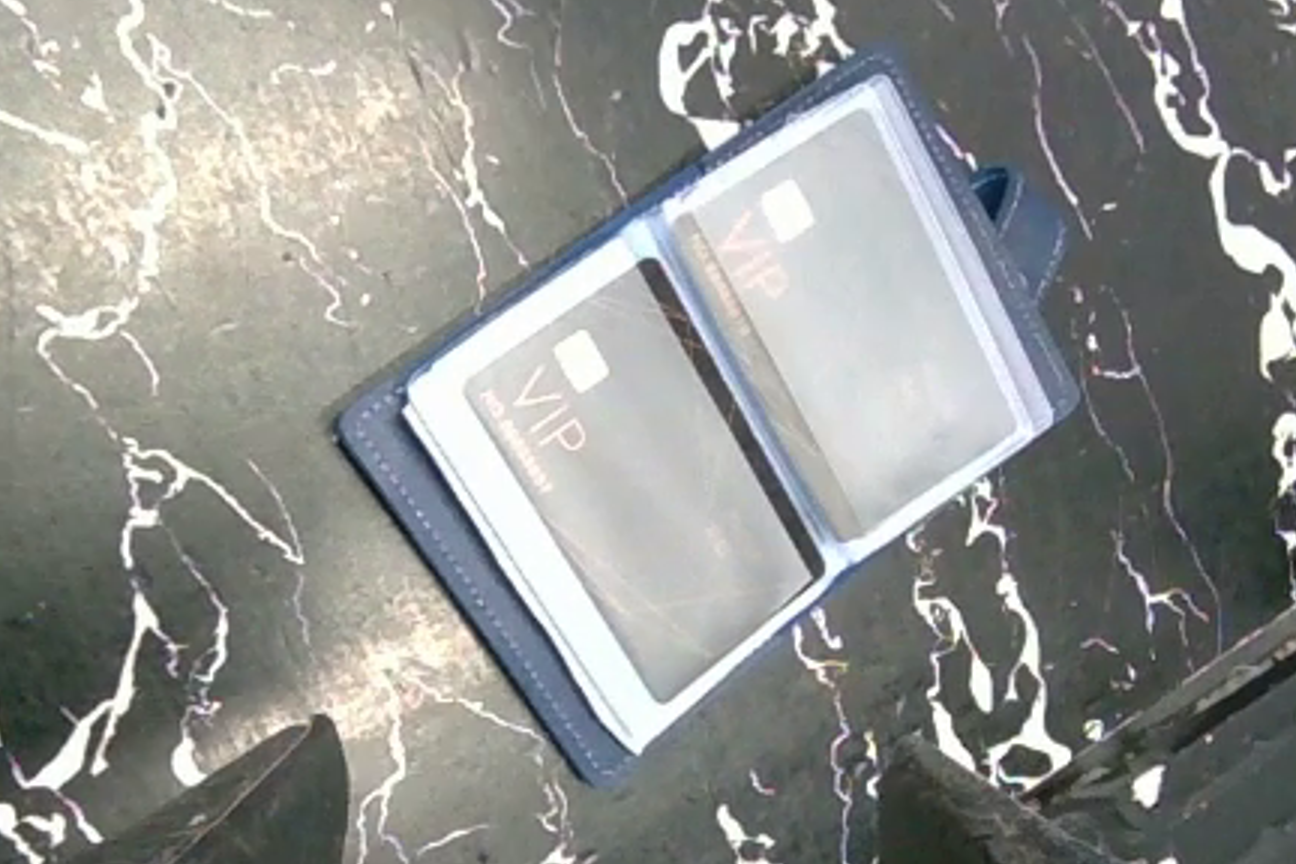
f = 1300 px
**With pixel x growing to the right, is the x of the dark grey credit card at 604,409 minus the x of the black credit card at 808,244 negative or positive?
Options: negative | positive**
negative

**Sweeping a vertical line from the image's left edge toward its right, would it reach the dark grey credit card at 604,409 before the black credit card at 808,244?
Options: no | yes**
yes

